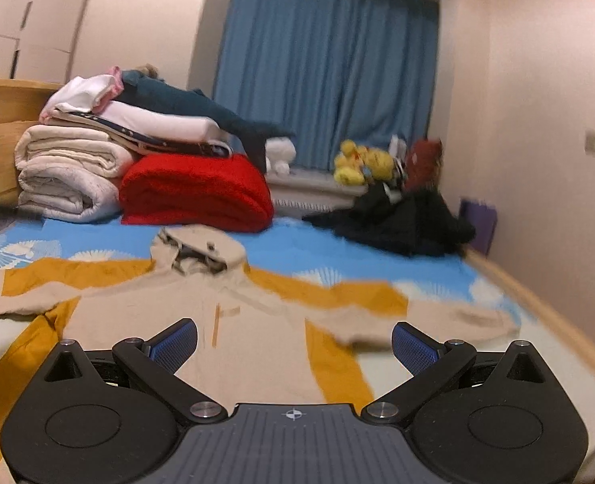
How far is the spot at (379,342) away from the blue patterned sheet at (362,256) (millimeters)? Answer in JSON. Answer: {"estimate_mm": 528}
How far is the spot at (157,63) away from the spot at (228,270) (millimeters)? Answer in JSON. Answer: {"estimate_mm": 1361}
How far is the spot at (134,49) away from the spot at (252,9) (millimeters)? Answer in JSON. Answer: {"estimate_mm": 1101}
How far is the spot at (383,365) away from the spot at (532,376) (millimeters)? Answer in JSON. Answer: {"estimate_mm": 488}
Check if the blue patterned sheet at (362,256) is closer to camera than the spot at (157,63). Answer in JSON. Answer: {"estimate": true}
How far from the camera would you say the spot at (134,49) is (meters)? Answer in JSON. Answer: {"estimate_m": 1.265}
